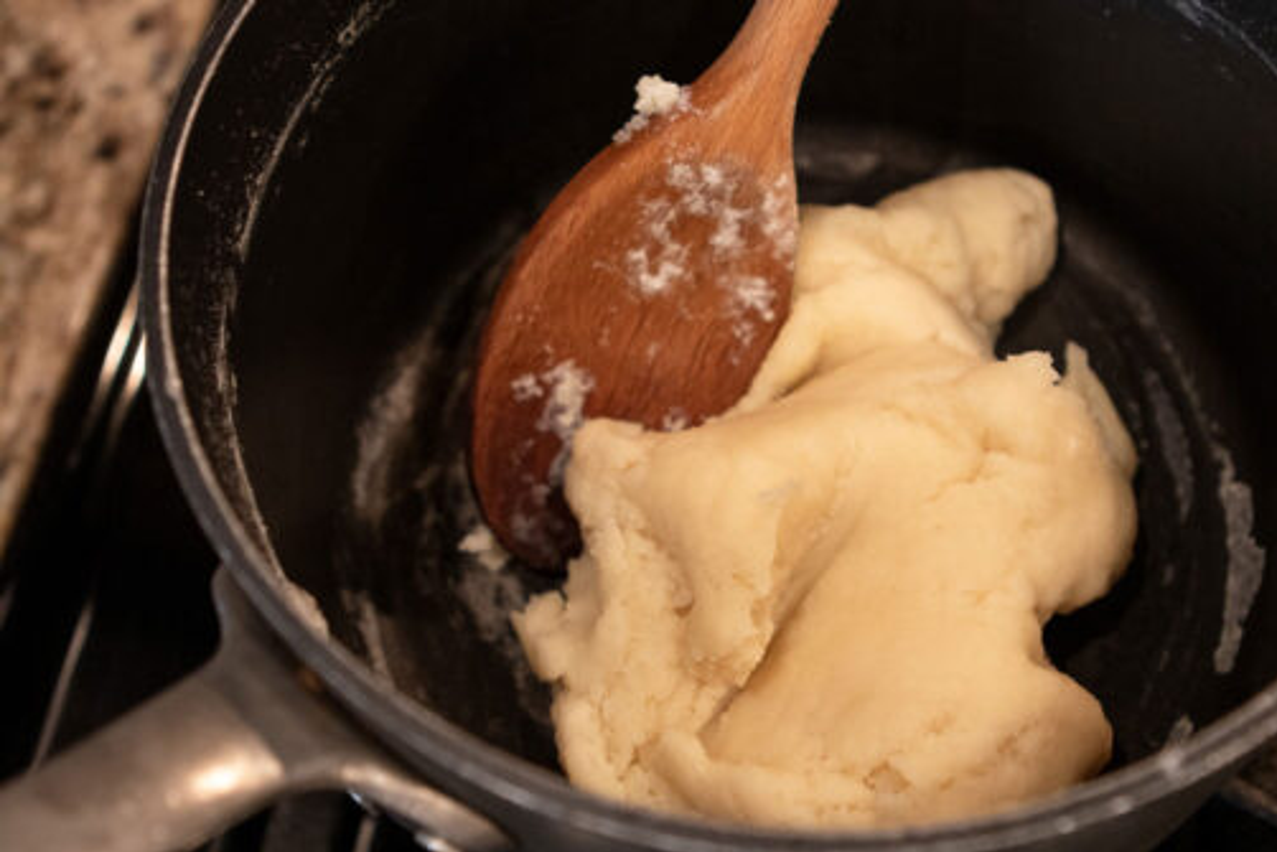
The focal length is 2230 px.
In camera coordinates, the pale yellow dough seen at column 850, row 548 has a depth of 396mm.
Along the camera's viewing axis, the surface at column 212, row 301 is 378mm out.
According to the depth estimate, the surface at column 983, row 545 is 391mm from the camera.
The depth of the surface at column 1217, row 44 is 416mm.
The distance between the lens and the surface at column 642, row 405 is 432mm.
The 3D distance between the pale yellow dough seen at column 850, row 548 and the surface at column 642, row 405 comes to 60mm.
